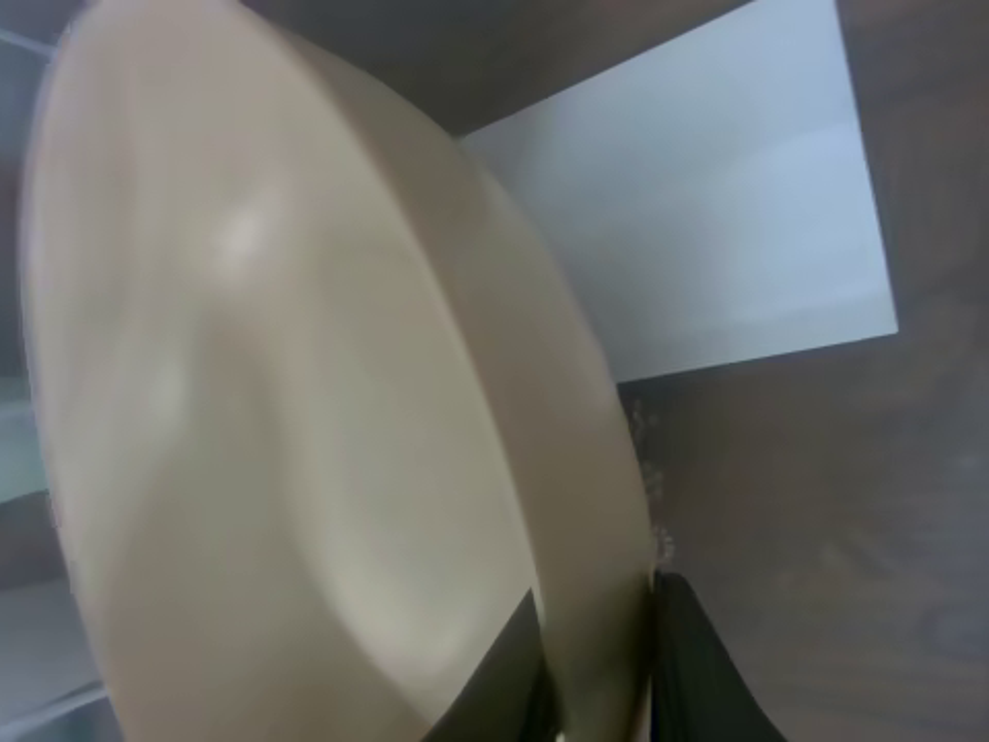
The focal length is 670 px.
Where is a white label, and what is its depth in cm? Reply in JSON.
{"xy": [701, 227], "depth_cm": 15.3}
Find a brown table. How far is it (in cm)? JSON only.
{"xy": [969, 617], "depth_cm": 13.4}
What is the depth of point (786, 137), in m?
0.141
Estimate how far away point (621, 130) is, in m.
0.160
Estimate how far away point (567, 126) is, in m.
0.167
